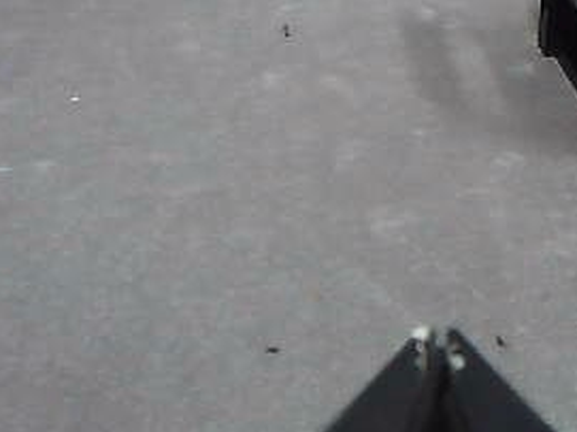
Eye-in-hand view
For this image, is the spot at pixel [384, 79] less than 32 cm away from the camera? No.
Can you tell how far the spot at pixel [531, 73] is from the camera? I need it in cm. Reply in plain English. The camera sees the spot at pixel [531, 73] at a depth of 46.1 cm.
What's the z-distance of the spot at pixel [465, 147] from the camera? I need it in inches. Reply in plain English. From the lens, the spot at pixel [465, 147] is about 16.0 in away.
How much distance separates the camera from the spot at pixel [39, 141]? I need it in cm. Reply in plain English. Relative to the camera, the spot at pixel [39, 141] sits at a depth of 43.8 cm.
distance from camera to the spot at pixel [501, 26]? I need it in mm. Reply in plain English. The range from the camera to the spot at pixel [501, 26] is 508 mm.
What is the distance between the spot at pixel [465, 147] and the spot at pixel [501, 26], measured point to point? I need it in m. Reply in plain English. Taking depth into account, the spot at pixel [465, 147] and the spot at pixel [501, 26] are 0.131 m apart.
